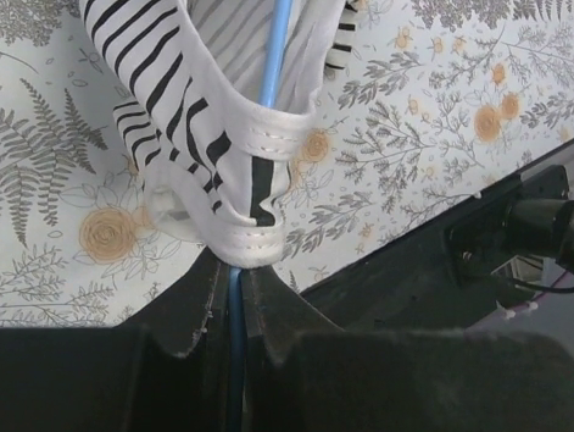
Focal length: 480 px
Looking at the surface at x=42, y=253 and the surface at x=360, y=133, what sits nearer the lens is the surface at x=42, y=253.
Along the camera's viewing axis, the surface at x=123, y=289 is 344 mm out.
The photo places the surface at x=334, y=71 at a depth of 419 mm.
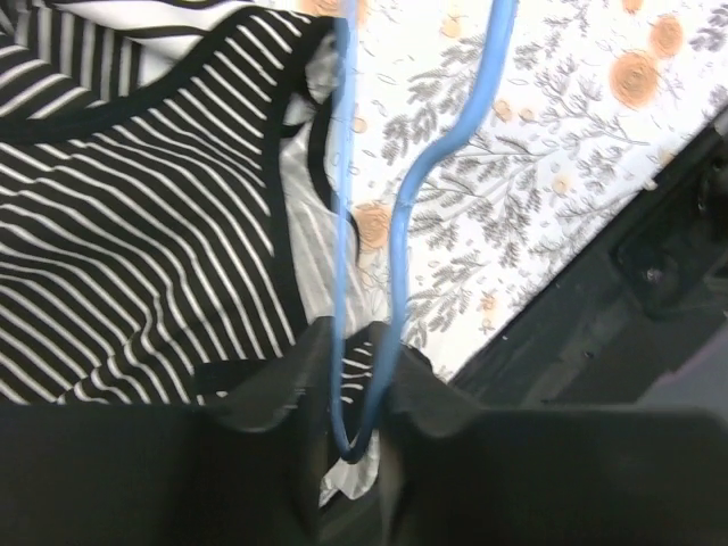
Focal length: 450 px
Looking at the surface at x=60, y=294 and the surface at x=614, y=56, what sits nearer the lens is the surface at x=60, y=294.
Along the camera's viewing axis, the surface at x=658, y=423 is 33 mm out.
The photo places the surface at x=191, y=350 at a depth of 232 mm.
